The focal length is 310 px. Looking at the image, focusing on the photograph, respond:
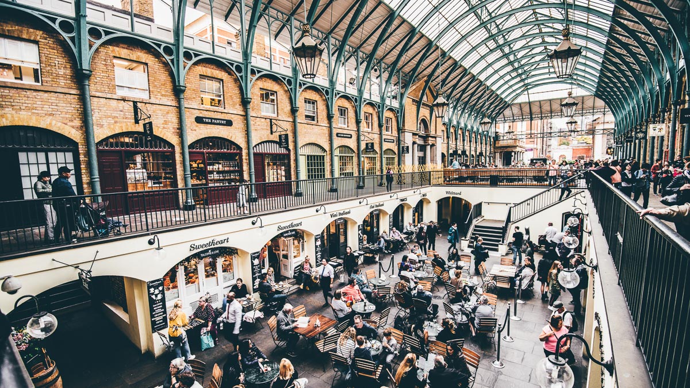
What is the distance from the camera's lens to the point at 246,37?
14.1m

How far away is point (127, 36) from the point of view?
10.6 metres

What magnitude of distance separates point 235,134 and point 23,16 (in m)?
7.03

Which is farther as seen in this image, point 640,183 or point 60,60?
point 60,60

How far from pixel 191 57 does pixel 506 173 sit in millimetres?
21025

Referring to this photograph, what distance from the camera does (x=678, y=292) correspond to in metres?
1.96

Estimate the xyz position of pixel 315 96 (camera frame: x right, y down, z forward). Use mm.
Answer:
(-1655, -5571, 17797)

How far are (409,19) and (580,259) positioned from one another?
1722 cm

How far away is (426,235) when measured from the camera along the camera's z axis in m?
17.5

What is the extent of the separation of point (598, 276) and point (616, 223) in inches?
36.7

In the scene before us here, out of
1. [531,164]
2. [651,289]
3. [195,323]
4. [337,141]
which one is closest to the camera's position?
[651,289]

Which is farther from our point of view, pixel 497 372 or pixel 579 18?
pixel 579 18

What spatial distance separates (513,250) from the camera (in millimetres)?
16078

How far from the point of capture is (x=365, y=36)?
64.0 ft

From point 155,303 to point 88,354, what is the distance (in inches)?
105

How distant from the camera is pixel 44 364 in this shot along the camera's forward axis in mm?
6688

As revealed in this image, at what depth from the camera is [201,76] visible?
1287 centimetres

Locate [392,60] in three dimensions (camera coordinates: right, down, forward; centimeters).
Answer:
(345, -973, 2269)

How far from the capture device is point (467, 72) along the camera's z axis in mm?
28578

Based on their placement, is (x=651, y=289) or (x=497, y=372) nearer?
(x=651, y=289)

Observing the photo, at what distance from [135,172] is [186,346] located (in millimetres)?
6842

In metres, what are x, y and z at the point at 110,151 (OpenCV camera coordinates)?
(-8.05, -1.46, 10.73)

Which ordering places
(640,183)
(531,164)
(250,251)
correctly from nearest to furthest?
(640,183) → (250,251) → (531,164)
